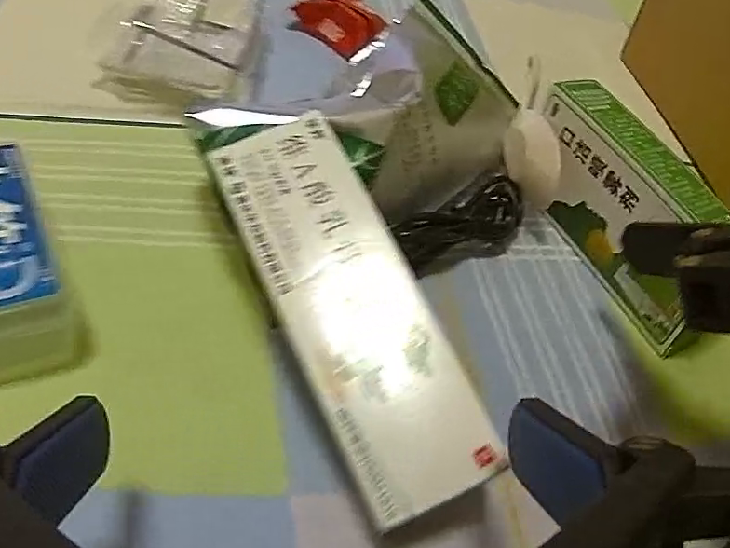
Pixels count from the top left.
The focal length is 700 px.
Prompt: If tape were laid horizontally from the left edge of the picture, which would it reach only using more tape, the silver pouch located at (420, 109) or the white scoop located at (532, 146)?
Response: The white scoop

Prompt: If a text caption were centered exactly between the white scoop located at (532, 146) and the silver pouch located at (420, 109), on which side of the caption would the silver pouch located at (420, 109) be: left or right?
Response: Left

Prompt: Which of the silver pouch located at (420, 109) or the red packet located at (336, 16) has the larger y coordinate if y increases downward in the image?
Response: The silver pouch

